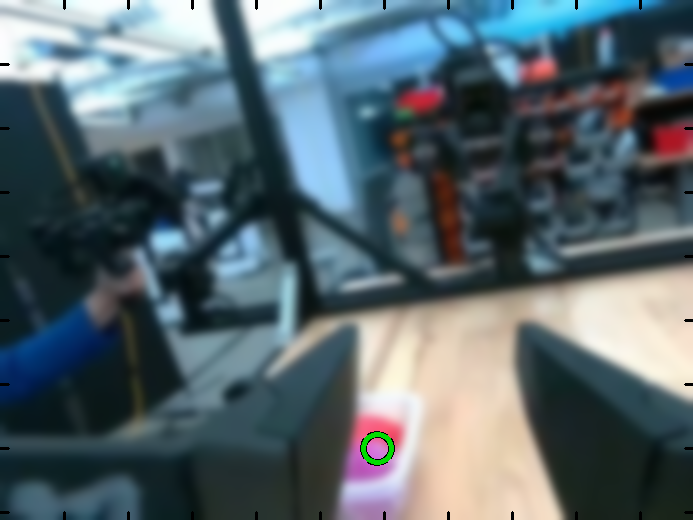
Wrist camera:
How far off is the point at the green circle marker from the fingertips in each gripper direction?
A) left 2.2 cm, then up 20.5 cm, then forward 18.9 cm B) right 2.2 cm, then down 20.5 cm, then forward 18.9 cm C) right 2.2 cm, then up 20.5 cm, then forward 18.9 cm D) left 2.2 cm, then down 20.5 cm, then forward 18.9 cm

D)

